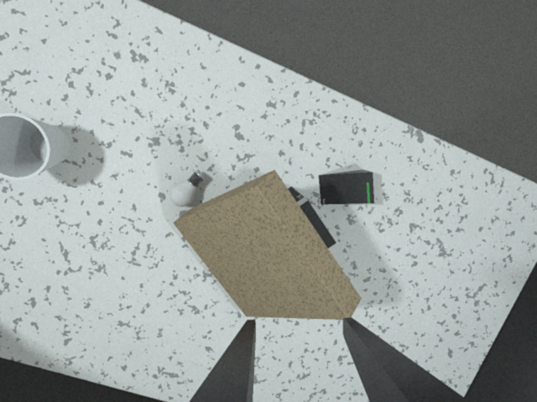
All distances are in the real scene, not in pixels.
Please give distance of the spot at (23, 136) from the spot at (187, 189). 21.0 centimeters
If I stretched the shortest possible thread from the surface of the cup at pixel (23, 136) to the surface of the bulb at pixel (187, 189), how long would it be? 13.5 centimeters
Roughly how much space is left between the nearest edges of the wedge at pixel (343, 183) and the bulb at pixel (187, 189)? 16.0 centimeters
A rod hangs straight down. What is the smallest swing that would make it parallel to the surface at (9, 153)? 8°
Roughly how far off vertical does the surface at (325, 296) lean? 41°
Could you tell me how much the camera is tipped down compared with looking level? 78°
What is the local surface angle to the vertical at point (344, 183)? 62°
